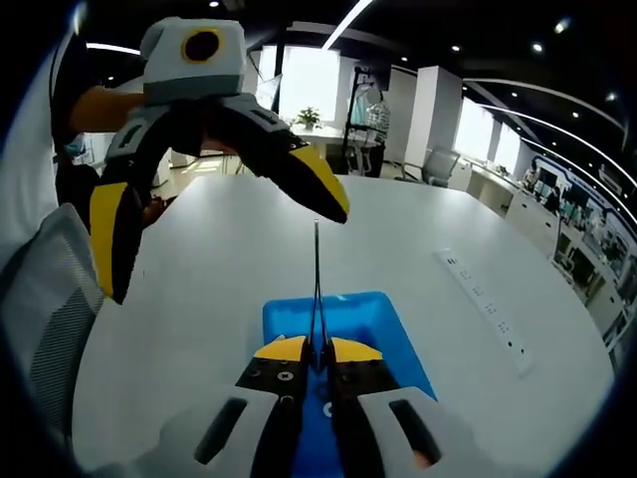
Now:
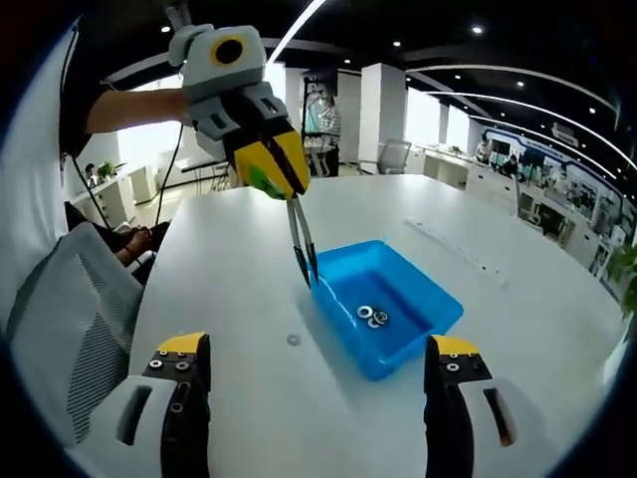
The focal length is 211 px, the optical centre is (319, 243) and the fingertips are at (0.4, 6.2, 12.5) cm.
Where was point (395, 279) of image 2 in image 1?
[384, 345]
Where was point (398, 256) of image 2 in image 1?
[396, 318]
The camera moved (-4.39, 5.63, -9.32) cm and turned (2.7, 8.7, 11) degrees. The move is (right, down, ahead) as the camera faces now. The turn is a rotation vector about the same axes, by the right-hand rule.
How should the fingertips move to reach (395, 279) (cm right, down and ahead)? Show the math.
Match in image 1: (384, 345)
Lens distortion: too large to triangulate
Depth by eye ~ 27.8 cm
Right of the camera ~ 10.6 cm
Down from the camera ~ 5.0 cm
Offset = (right, down, depth) - fingertips = (10.6, 5.0, 27.8) - (0.4, 6.2, 12.5) = (10.2, -1.2, 15.3) cm
Between the fingers? no
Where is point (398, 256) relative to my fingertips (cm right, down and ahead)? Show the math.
Match in image 1: (396, 318)
Lens distortion: too large to triangulate
Depth by eye ~ 27.0 cm
Right of the camera ~ 10.6 cm
Down from the camera ~ 1.7 cm
Offset = (right, down, depth) - fingertips = (10.6, 1.7, 27.0) - (0.4, 6.2, 12.5) = (10.2, -4.5, 14.5) cm
Between the fingers? no
